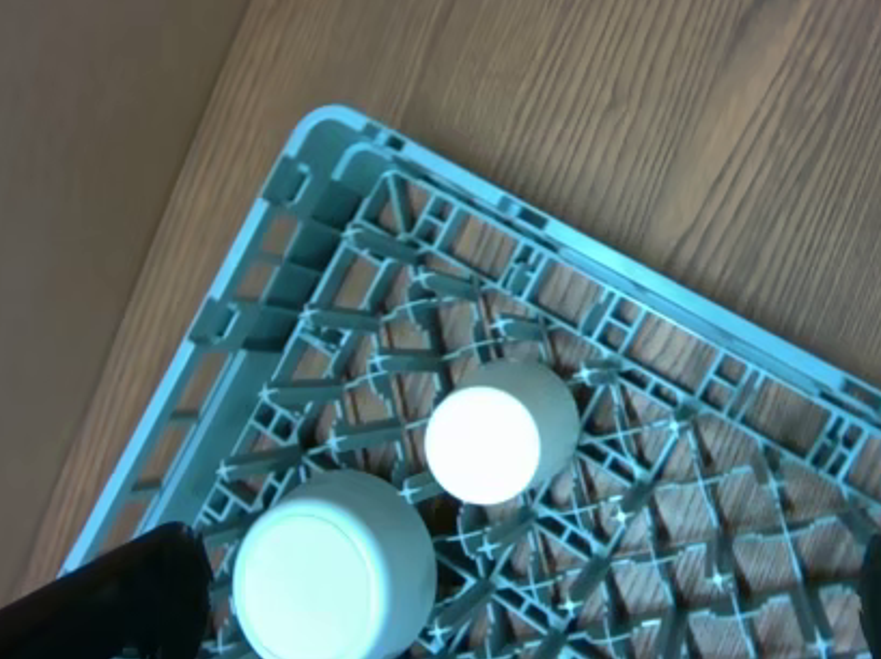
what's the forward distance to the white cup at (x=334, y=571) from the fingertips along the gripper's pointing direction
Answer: Around 21.3 centimetres
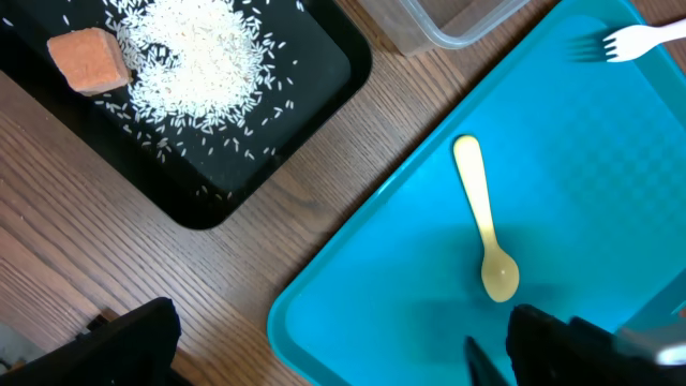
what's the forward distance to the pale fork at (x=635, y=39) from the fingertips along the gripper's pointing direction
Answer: Around 22.7 centimetres
